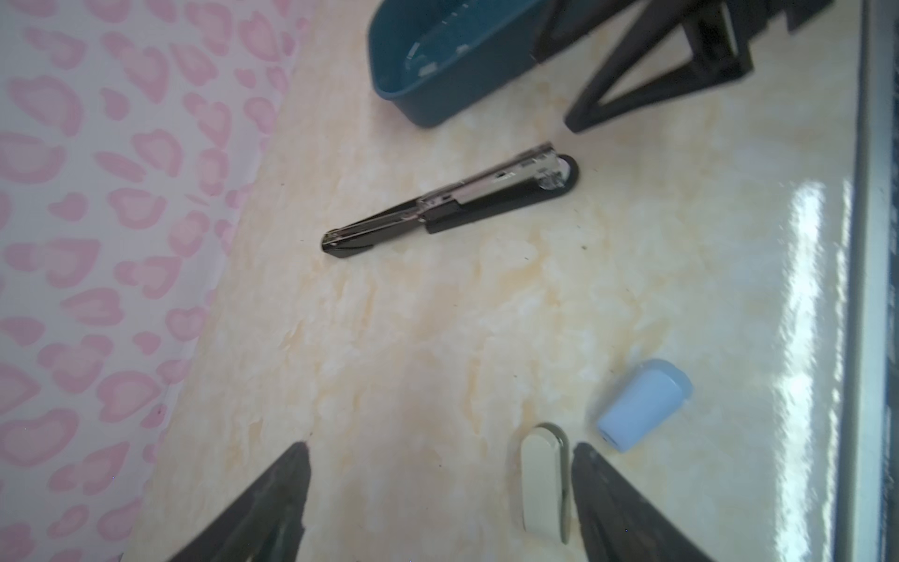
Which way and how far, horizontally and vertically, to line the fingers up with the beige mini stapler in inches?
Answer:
right 2.7 in and down 4.1 in
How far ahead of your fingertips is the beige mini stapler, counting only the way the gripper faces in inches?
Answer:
around 2.4 in
